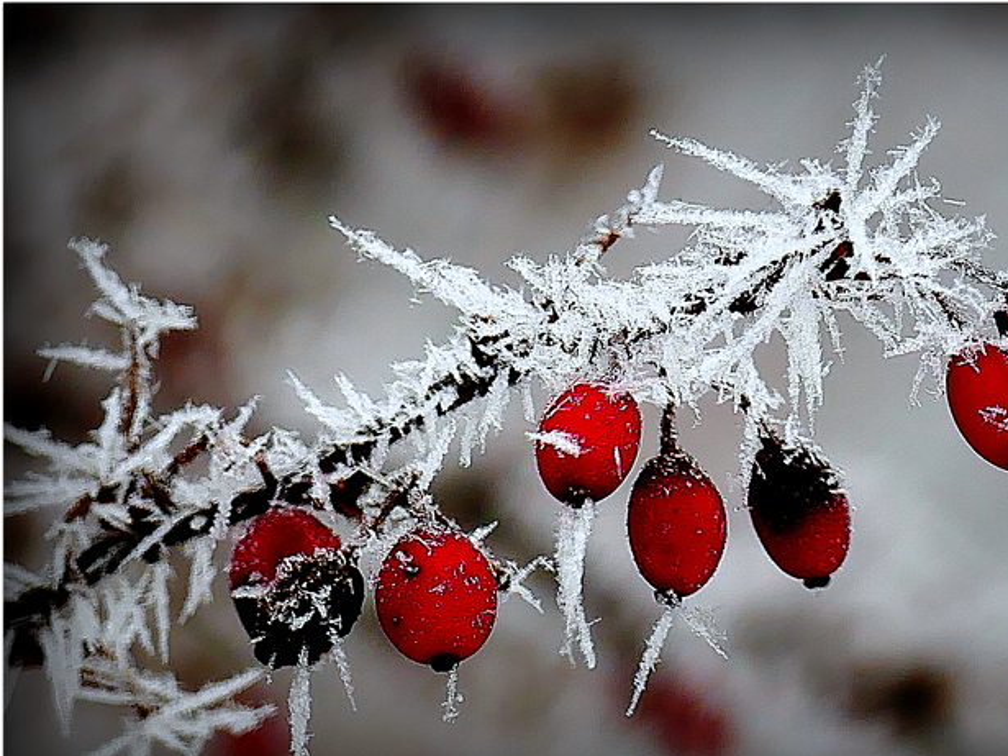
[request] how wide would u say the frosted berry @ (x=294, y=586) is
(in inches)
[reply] 0.4 in
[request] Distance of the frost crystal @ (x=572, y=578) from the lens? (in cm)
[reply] 12.0 cm
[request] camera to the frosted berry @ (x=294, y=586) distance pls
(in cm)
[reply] 12.0 cm
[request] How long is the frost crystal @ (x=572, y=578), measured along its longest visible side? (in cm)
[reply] 1.2 cm
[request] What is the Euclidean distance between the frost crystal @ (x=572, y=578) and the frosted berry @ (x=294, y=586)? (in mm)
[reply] 22 mm
